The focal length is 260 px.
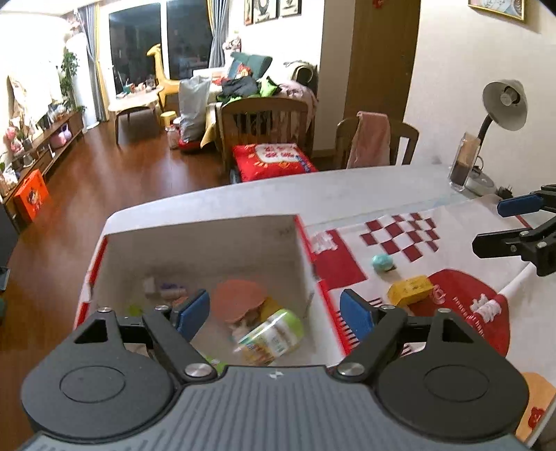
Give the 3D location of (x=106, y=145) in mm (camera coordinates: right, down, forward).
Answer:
(-2206, -1134, 2746)

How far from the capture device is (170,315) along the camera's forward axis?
102 mm

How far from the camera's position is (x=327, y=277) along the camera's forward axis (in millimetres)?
410

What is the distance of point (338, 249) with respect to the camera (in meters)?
0.458

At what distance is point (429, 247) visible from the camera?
0.450 meters

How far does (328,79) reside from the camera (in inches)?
74.83

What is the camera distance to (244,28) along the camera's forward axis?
10.718 feet

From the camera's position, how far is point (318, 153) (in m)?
2.332

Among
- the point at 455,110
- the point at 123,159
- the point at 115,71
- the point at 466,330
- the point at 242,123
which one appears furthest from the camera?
the point at 115,71

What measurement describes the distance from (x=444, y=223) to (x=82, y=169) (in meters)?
3.176

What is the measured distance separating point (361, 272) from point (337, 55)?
2.080 meters

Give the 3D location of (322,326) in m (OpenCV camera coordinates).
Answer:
(0.052, 0.104, 0.271)

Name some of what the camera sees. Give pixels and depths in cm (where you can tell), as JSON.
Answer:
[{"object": "flat reddish-brown disc", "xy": [238, 298], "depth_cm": 34.4}, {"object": "red-and-white cardboard box", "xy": [306, 250], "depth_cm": 31.0}, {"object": "lamp", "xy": [504, 104]}, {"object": "green cap", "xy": [293, 325], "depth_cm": 27.8}, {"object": "clear container", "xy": [464, 163]}, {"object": "desk", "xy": [348, 194], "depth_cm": 59.0}]

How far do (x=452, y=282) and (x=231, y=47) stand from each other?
4.758 m

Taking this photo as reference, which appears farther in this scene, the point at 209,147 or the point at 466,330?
the point at 209,147

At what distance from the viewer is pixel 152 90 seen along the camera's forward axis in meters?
3.051

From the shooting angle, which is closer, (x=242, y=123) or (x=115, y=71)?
(x=242, y=123)

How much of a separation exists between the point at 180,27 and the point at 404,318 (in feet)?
16.334
